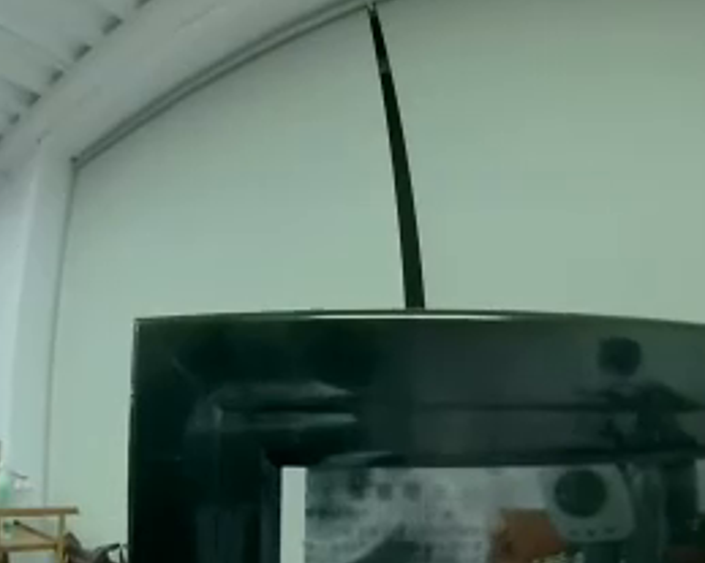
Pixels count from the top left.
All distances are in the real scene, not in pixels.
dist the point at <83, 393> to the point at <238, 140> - 123.9 centimeters
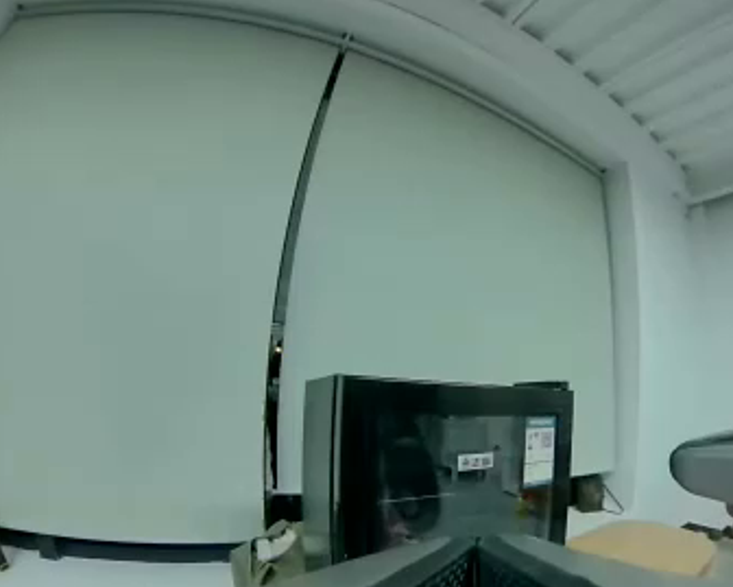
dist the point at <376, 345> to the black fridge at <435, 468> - 86.2 centimeters
